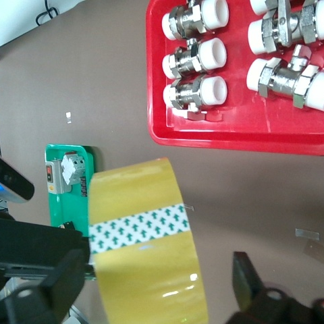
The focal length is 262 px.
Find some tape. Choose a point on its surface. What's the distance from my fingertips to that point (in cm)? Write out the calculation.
Where the fingertips would meet: pixel (161, 258), depth ≈ 16.4 cm
Tape: pixel (143, 271), depth ≈ 14.7 cm
Forward = object depth - fingertip depth = 14.7 - 16.4 = -1.7 cm
Right of the fingertips ≈ -0.9 cm
Down from the fingertips ≈ 0.1 cm
Straight-line distance = sqrt(forward^2 + right^2 + down^2) = sqrt((-1.7)^2 + (-0.9)^2 + 0.1^2) = 1.9 cm
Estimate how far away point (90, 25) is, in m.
0.619
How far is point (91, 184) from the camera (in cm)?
17.8
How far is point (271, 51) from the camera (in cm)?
31.7
